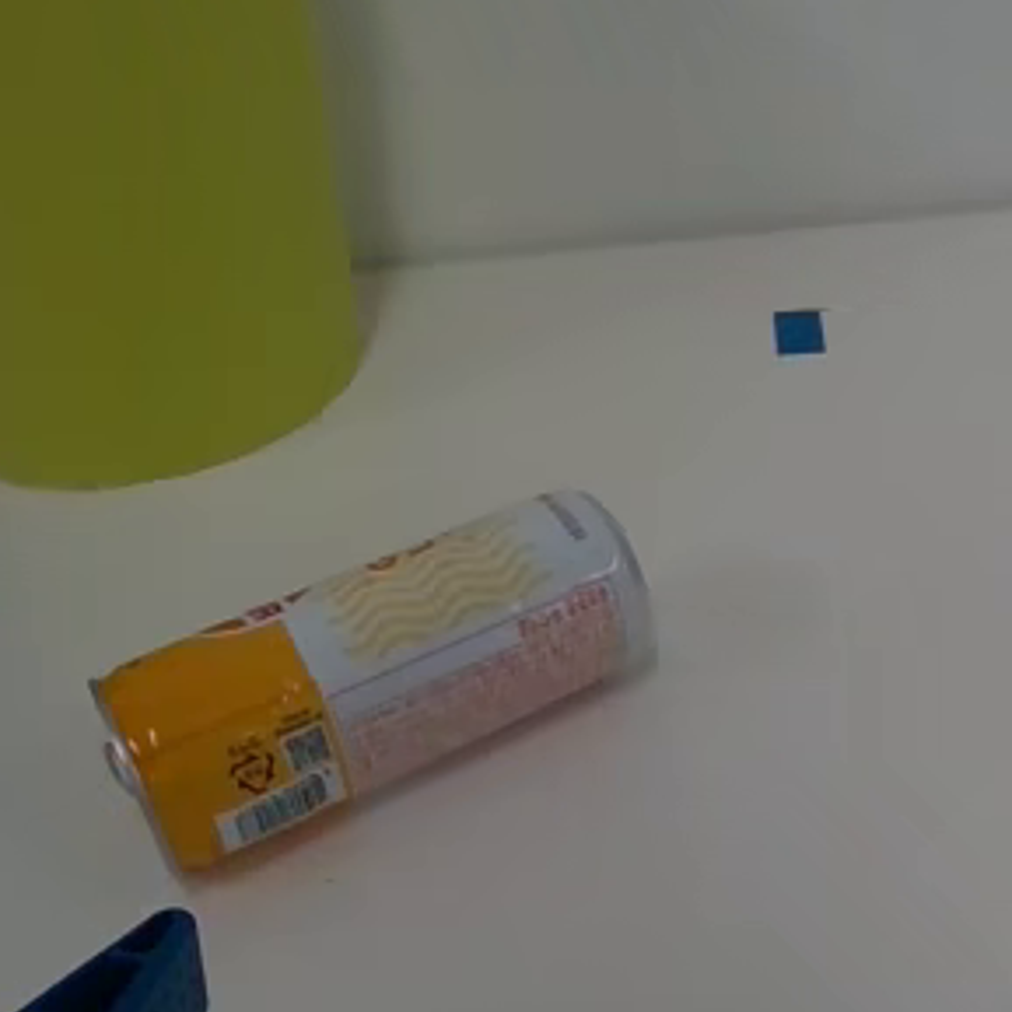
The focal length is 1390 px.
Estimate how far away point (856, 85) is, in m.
0.601
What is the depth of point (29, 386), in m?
0.463
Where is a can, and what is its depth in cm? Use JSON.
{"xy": [369, 674], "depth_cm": 32.7}
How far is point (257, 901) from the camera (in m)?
0.328
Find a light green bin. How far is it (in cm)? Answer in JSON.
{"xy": [113, 103], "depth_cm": 41.1}
